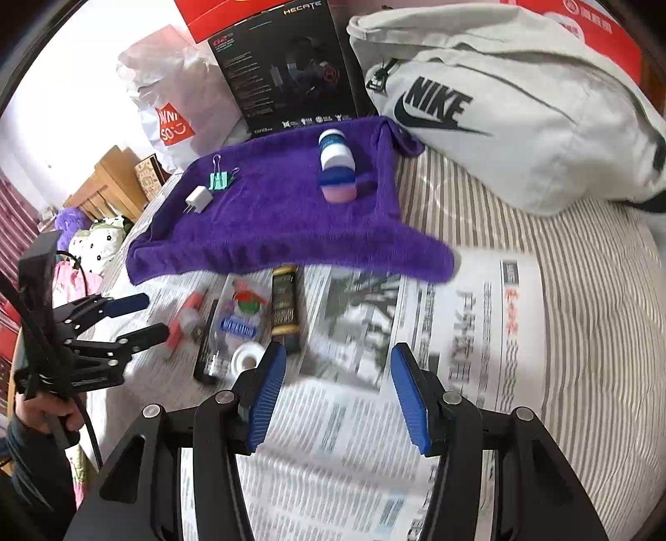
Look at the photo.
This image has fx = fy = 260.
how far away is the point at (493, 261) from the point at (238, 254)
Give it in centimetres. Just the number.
21.5
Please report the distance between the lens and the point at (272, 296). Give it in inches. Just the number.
8.0
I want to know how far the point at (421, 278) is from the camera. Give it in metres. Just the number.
0.185
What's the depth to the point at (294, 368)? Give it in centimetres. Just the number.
17.8
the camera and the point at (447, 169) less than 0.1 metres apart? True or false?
False
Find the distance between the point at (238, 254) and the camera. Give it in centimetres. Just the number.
21.8
